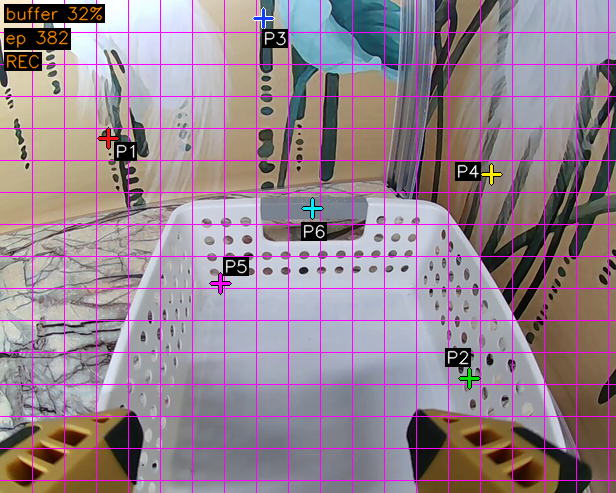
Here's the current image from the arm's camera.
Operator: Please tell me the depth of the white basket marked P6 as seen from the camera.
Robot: Estimated at 23.5 cm.
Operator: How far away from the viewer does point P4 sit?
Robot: Its depth is about 29.9 cm.
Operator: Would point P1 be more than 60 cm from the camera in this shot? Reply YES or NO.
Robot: NO
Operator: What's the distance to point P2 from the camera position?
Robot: Close to 17.0 cm.
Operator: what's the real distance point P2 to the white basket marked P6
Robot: The distance is about 16.5 cm.
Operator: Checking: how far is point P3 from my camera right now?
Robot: Estimated at 31.7 cm.
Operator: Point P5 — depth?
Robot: I'd estimate 26.9 cm.
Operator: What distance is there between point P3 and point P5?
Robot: Around 31.5 cm, point to point.
